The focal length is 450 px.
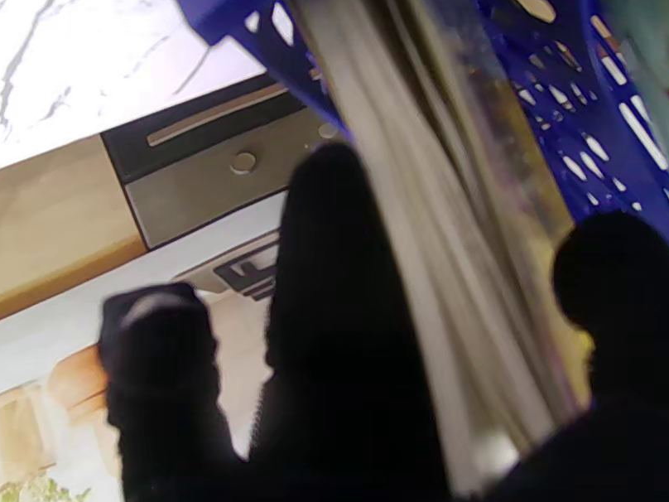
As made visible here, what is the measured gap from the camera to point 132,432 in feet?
0.303

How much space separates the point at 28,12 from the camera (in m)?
0.183

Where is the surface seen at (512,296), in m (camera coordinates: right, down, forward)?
(0.038, 0.010, 0.097)

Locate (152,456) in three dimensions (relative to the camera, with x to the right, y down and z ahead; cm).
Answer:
(-3.7, 4.2, 9.0)

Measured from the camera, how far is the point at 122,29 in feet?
0.694

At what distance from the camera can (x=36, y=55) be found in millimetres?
201

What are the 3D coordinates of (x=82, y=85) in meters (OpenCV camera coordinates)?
(-0.129, -0.085, 0.229)

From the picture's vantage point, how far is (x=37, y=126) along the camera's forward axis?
238mm

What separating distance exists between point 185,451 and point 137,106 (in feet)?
0.731

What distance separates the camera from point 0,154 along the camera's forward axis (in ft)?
0.787

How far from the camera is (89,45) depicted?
211mm

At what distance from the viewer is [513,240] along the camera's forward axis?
0.321 ft

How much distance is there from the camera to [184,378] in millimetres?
99
